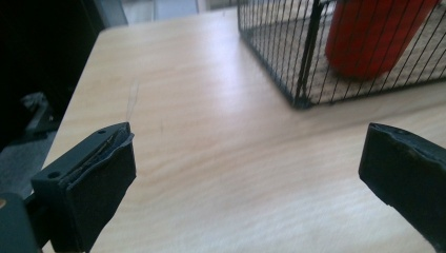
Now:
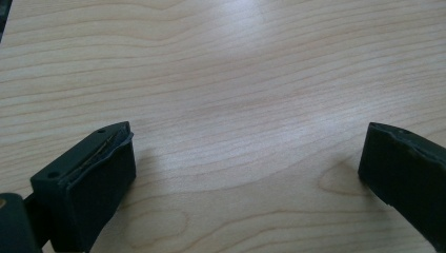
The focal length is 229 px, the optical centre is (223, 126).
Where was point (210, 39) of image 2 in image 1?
[178, 199]
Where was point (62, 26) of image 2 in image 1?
hidden
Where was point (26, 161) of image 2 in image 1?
out of view
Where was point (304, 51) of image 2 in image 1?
[250, 206]
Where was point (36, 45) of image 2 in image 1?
hidden
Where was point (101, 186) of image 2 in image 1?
on the gripper
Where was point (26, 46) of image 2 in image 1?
hidden
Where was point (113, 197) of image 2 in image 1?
on the gripper
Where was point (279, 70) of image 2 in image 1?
[229, 226]
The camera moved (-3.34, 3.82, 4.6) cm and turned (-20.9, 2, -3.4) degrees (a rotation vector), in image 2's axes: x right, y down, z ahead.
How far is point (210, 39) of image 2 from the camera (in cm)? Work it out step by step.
Same point in image 1: (178, 199)
Lens distortion: small
With the camera's turn undone = (178, 199) rotated by (20.9, -2, 3.4) degrees = (170, 110)
Parallax in y = 110 − 39 = 71 px
Pixels from centre = 110 − 126 = -16 px
Depth = (focal length × move down − pixels from centre × move ahead) ÷ parallax = (229 × 3.82 − (-16) × 4.6) ÷ 71 = (874.78 − (-73.6)) ÷ 71 = 948.38 ÷ 71 = 13.4 cm
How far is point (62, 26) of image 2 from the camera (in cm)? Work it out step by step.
Same point in image 1: hidden, so can't triangulate
Estimated depth ≈ 13.7 cm
